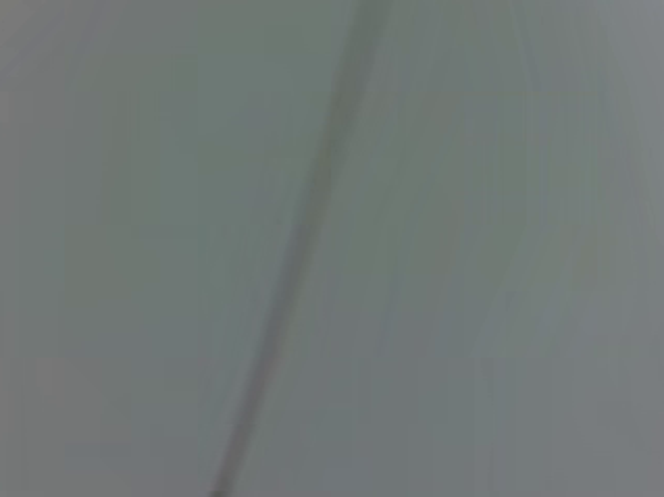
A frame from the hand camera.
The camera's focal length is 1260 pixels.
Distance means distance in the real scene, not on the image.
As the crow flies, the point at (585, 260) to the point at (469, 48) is 11.3 centimetres.
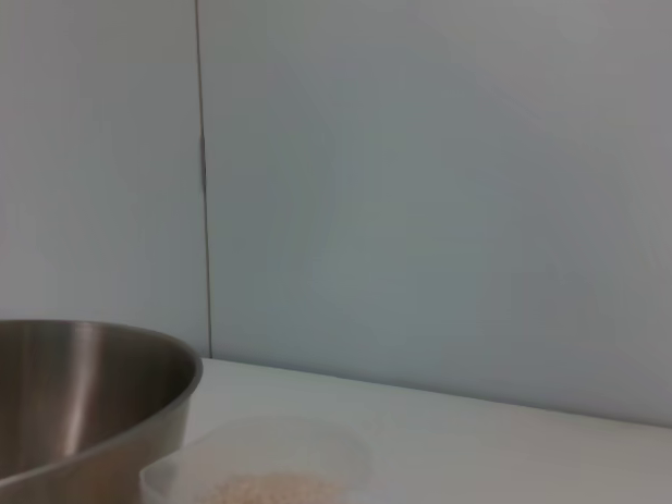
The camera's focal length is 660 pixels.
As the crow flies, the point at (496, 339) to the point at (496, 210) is 10.1 centimetres.
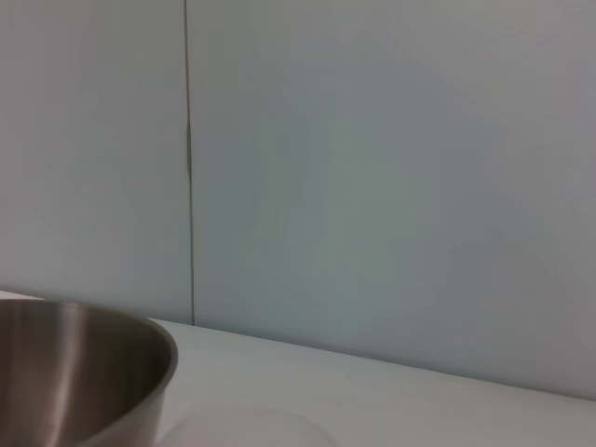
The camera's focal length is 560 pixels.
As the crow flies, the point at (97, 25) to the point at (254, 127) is 22.1 centimetres.
